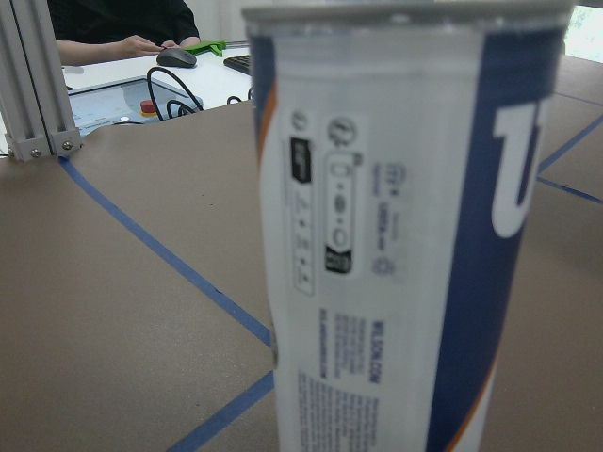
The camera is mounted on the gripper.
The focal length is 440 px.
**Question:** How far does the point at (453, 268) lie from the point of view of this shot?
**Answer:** 11.7 cm

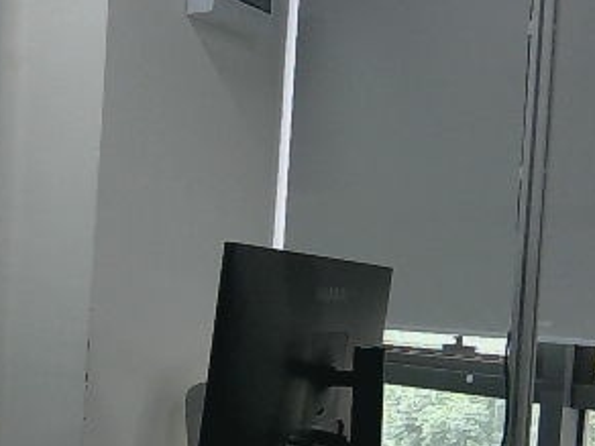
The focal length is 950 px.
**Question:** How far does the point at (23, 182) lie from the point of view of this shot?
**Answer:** 258.1 cm

